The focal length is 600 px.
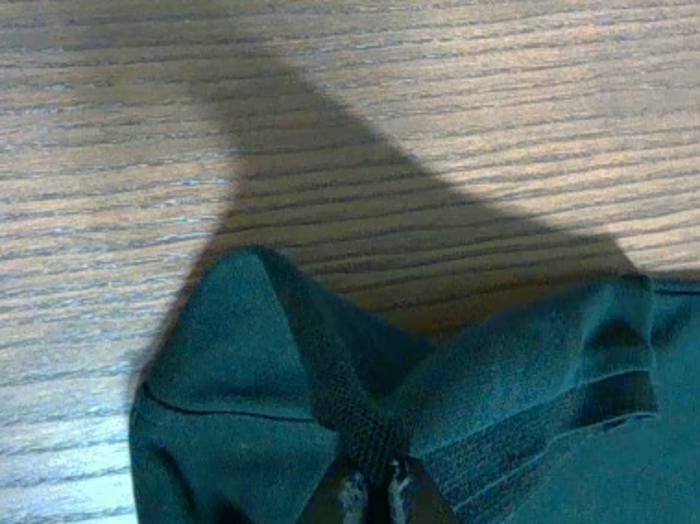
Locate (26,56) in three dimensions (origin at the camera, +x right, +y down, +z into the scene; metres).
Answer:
(-0.094, -0.060, 0.180)

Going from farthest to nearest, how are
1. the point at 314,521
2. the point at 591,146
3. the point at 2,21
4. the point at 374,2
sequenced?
the point at 591,146, the point at 374,2, the point at 2,21, the point at 314,521

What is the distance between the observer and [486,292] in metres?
0.22

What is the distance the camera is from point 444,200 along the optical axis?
21.3cm

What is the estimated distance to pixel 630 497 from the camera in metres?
0.24

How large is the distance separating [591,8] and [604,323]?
11.9 centimetres

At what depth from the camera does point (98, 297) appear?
0.19 meters

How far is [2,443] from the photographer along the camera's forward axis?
18.4cm

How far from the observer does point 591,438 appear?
0.752ft

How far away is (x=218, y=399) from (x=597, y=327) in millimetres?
137

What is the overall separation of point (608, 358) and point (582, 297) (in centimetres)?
2.8

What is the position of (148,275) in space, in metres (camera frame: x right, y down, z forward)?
(-0.063, 0.004, 0.191)

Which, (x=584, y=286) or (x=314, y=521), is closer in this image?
(x=314, y=521)

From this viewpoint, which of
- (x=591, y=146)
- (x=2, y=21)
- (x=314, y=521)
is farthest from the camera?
(x=591, y=146)

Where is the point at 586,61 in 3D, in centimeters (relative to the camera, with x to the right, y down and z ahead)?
(8.9, -7.6, 22.4)

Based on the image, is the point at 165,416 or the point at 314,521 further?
the point at 165,416

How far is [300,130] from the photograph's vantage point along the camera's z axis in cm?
20.0

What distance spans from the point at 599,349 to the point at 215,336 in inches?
5.45

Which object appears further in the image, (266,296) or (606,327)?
(606,327)

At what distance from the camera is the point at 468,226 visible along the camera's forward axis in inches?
8.50

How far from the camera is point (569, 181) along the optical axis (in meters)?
0.23

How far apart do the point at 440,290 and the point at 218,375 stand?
82 mm

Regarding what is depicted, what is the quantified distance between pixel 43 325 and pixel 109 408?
3.3 cm
